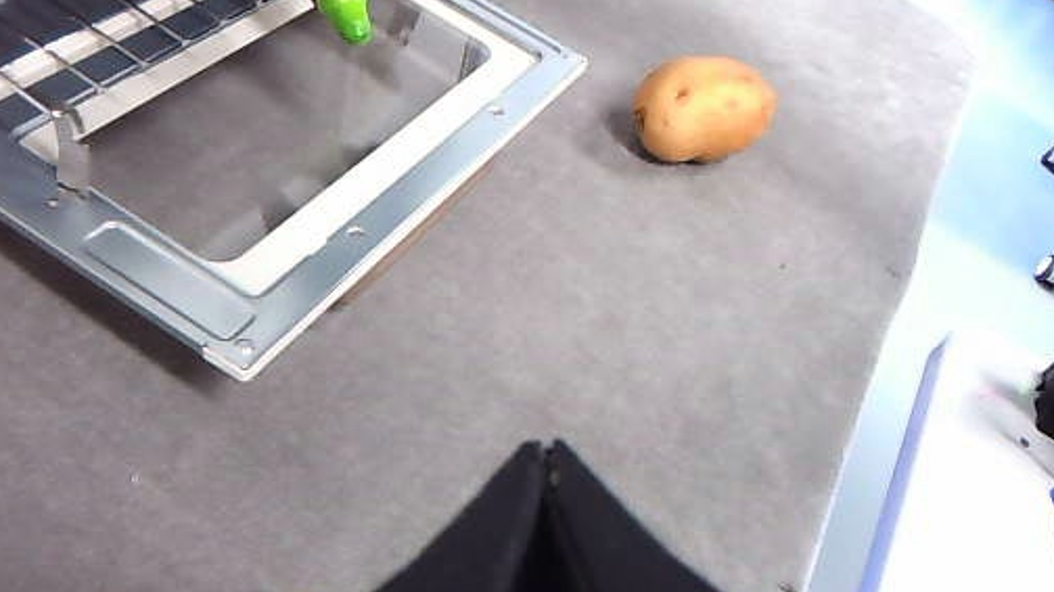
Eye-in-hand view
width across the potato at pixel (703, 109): 8.7 centimetres.
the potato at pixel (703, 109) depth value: 55.2 centimetres.
